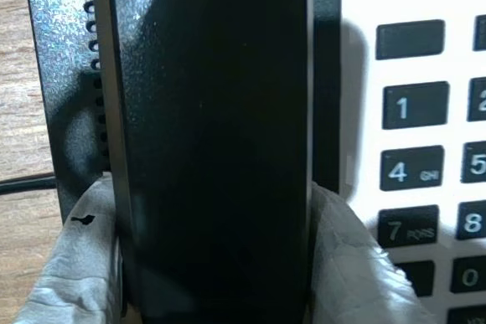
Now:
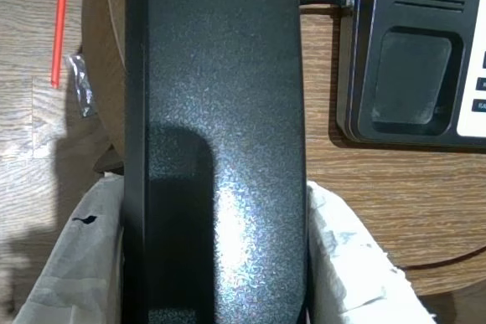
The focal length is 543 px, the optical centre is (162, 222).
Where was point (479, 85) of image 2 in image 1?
out of view
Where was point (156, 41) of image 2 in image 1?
moved
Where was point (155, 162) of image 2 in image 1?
moved
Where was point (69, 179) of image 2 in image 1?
hidden
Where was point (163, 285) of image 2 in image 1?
moved
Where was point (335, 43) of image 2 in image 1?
hidden
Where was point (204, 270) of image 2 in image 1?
moved
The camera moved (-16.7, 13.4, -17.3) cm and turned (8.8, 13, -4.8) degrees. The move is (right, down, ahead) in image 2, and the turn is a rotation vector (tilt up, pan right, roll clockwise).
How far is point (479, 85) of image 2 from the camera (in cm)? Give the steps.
In image 1: out of view, so can't triangulate
Estimated depth: about 31.8 cm
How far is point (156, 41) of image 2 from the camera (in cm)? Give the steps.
In image 1: it moved, so can't triangulate
Estimated depth: about 10.0 cm
